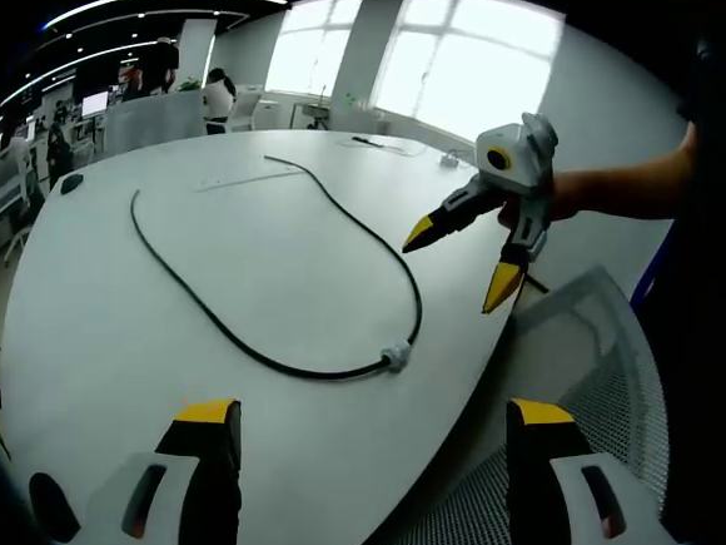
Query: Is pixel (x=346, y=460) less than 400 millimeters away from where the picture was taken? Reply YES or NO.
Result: YES
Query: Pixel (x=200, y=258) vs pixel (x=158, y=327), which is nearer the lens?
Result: Pixel (x=158, y=327)
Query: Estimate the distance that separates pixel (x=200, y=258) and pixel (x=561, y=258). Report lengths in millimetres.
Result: 2634 millimeters
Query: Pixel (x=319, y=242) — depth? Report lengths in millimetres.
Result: 400 millimeters
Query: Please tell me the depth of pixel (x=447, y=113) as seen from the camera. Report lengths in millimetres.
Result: 2287 millimeters
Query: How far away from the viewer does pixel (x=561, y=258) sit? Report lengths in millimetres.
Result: 1956 millimeters
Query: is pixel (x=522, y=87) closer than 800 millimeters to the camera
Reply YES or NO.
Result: NO
